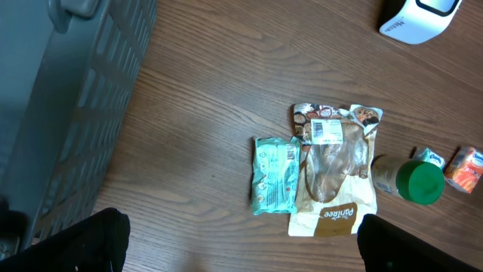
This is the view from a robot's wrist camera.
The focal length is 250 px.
[request] Is the pale green packet at x=277, y=151 to the left or right of the orange packet at x=463, y=172 in the image?
[reply] left
[request] In the robot's view, is the pale green packet at x=277, y=151 narrower than 4.7 cm? Yes or no?
[reply] no
